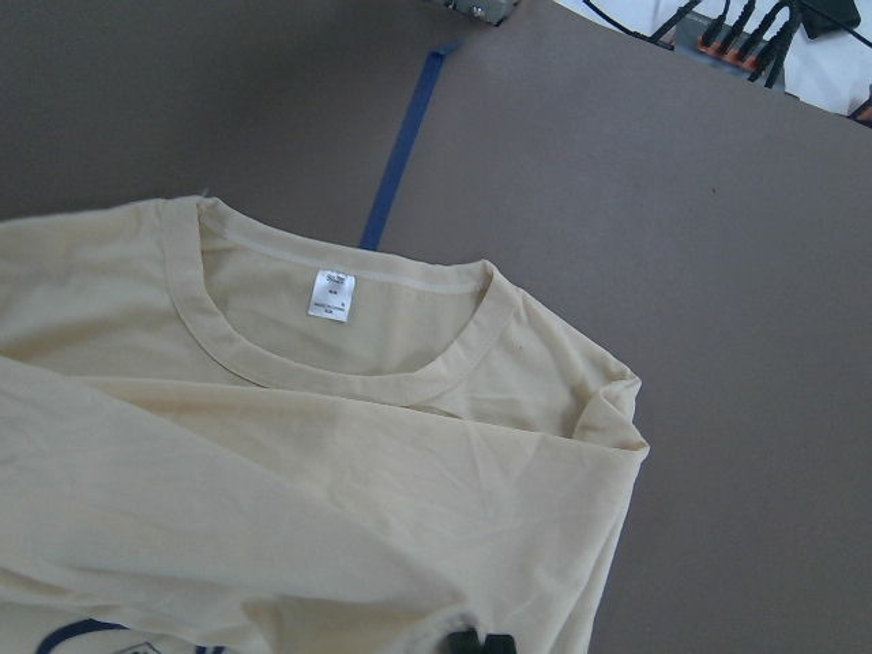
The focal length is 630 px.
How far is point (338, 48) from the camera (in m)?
0.364
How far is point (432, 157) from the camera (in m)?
0.361
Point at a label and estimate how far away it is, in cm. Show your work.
Location: (334, 286)
Edges: (327, 317), (336, 273)
Apparent size = √((336 − 327)² + (317 − 273)²) = 45 px
Physical size ≈ 2.4 cm
Distance from the camera = focal length × physical size / apparent size = 630 × 2.4 / 45 = 33.6 cm
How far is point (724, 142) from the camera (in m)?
0.389
